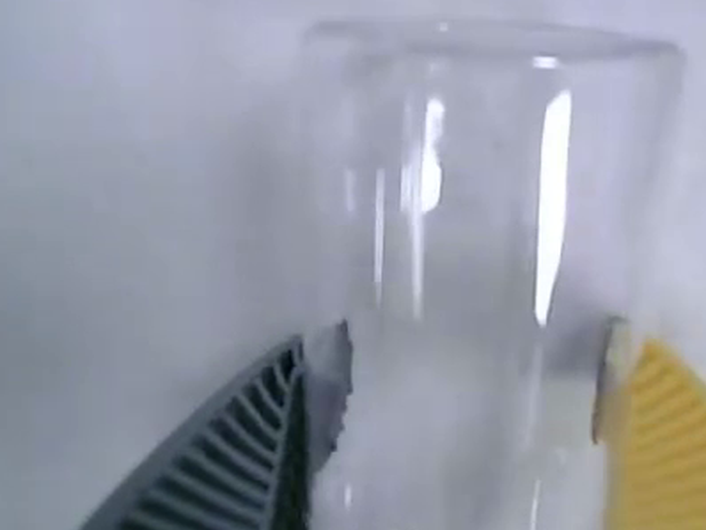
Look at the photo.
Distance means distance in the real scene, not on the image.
What distance is there between pixel [160, 475] and pixel [109, 41]? A rough figure will do. Use a full sentence.
Answer:
Pixel [109, 41] lies at a distance from pixel [160, 475] of about 0.07 m.
Determine whether pixel [109, 41] is positioned farther from the camera than pixel [658, 451].
Answer:
yes
Is it pixel [160, 475] or pixel [39, 295] that's closer to the camera? Use a full sentence.
Answer:
From the camera's viewpoint, the closer of pixel [160, 475] and pixel [39, 295] is pixel [160, 475].
Depth estimate for pixel [227, 54], please. A rough figure will do. Use a full sentence.
Answer:
In camera coordinates, pixel [227, 54] has a depth of 0.14 m.
How far off is pixel [47, 328] from whoever took this picture? A rough figure will do. Use a full sentence.
Answer:
From the lens, pixel [47, 328] is about 0.16 m away.
